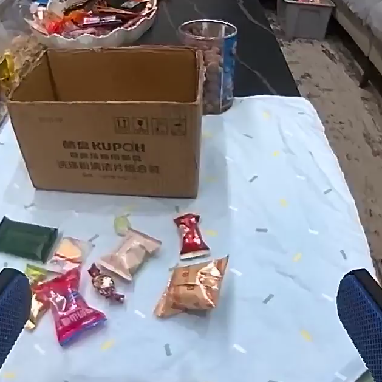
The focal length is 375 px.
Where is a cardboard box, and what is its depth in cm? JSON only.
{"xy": [113, 130], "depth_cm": 42.4}
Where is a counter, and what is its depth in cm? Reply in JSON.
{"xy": [270, 288], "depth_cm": 39.3}
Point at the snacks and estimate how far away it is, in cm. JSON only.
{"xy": [119, 270], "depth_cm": 40.0}
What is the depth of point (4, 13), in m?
0.726
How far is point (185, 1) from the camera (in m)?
1.101
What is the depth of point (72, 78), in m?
0.545
